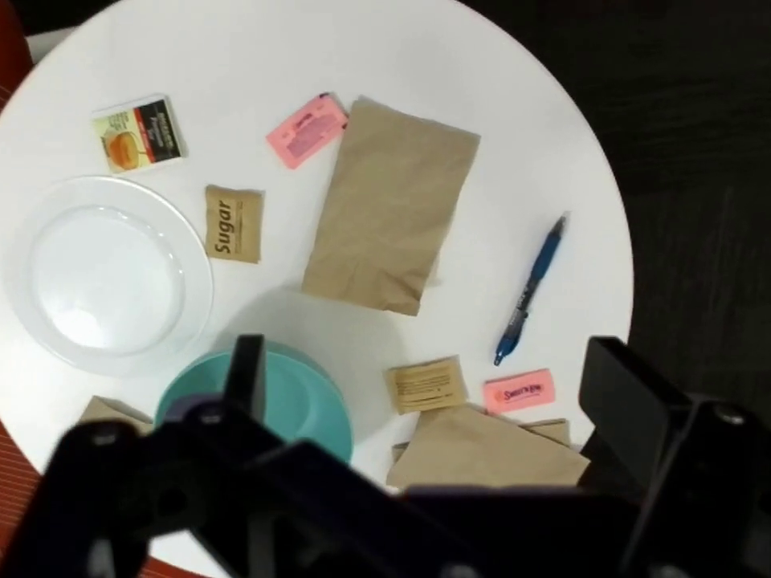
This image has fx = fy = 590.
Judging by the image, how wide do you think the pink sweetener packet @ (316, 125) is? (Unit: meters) approximately 0.033m
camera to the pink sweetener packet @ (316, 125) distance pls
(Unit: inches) approximately 18.5in
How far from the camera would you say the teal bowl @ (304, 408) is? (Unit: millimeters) approximately 543mm
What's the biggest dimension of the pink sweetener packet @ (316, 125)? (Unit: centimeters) approximately 6.2cm
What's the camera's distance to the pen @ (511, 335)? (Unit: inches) approximately 20.3in
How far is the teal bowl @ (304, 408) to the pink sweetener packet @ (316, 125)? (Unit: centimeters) approximately 25.1cm
